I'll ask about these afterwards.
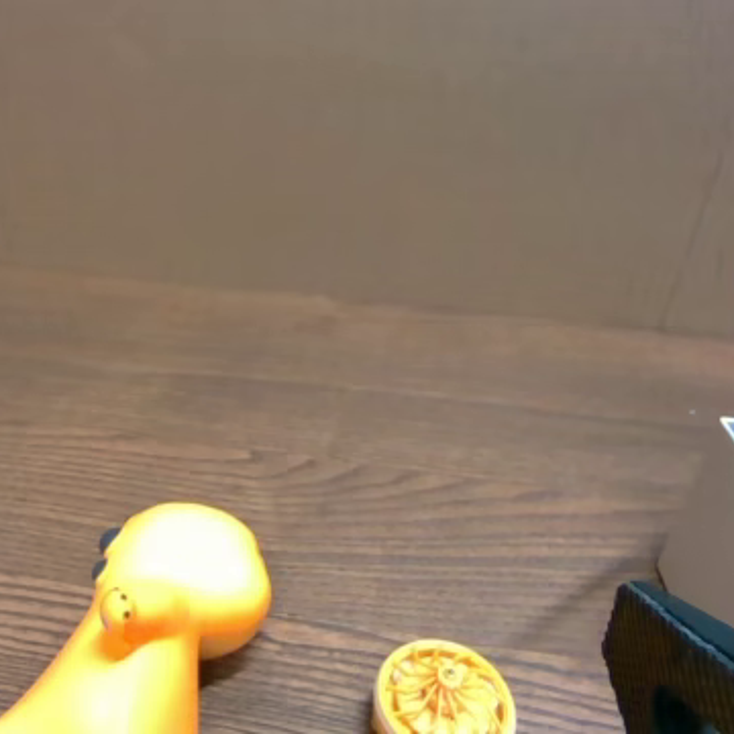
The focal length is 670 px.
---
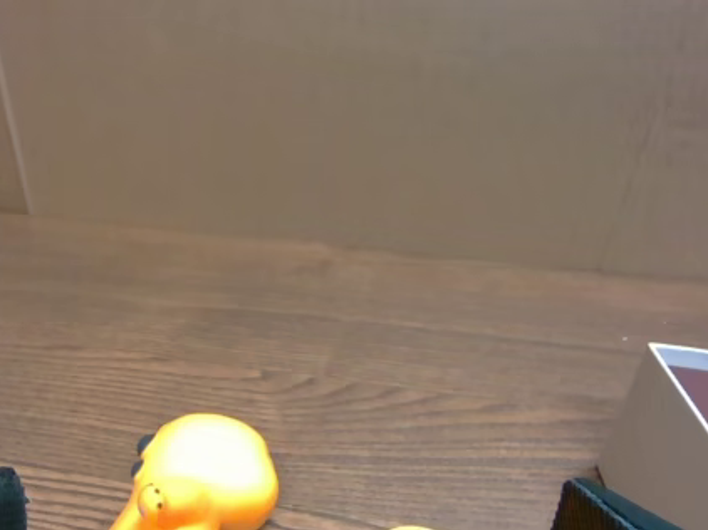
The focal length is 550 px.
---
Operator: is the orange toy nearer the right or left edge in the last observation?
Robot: Left.
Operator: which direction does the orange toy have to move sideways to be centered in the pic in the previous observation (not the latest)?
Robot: Right.
